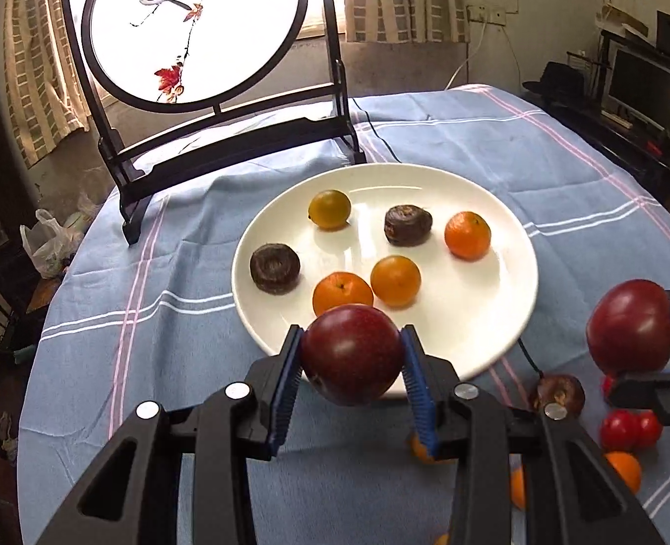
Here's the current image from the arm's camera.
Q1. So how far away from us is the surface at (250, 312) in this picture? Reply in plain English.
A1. 21.6 centimetres or so.

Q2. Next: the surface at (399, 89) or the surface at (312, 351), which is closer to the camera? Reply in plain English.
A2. The surface at (312, 351) is in front.

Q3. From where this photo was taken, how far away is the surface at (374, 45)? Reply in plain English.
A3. Estimated at 85.5 centimetres.

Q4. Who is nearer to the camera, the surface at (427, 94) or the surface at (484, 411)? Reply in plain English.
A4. The surface at (484, 411) is closest.

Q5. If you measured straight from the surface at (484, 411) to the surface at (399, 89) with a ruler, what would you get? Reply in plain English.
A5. Around 119.1 centimetres.

